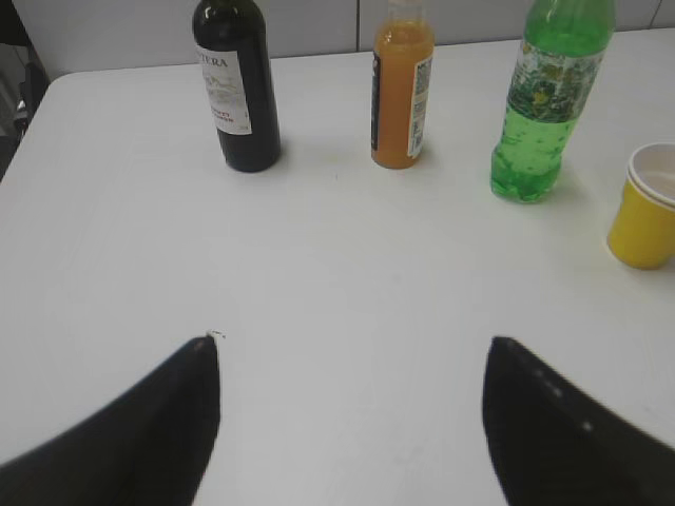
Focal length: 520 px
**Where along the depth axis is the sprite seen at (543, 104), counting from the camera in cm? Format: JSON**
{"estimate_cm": 38.2}

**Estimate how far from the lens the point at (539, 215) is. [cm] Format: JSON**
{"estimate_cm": 46.5}

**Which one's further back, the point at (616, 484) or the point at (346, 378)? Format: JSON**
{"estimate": "point at (346, 378)"}

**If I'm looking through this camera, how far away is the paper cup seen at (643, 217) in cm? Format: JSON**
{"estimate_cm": 38.0}

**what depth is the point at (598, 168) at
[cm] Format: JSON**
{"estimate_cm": 50.8}

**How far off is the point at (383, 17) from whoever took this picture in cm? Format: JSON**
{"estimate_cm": 64.3}

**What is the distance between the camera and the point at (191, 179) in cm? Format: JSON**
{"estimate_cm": 50.8}

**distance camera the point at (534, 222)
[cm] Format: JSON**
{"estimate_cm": 45.9}

